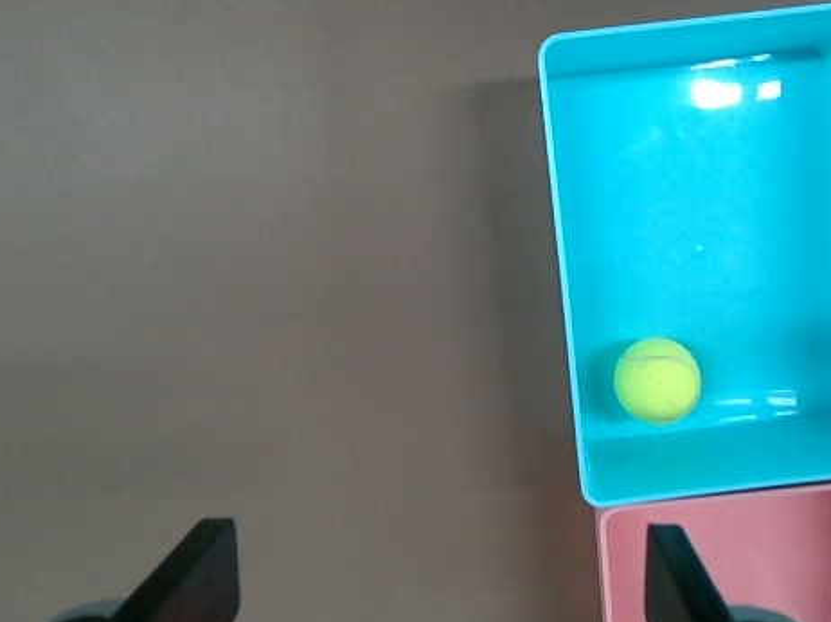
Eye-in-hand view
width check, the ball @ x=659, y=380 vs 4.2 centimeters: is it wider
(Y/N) Y
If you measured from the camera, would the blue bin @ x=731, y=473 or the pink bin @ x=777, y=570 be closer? the blue bin
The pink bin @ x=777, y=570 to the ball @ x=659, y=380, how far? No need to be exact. 23 centimeters
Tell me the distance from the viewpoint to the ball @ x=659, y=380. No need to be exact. 51 centimeters
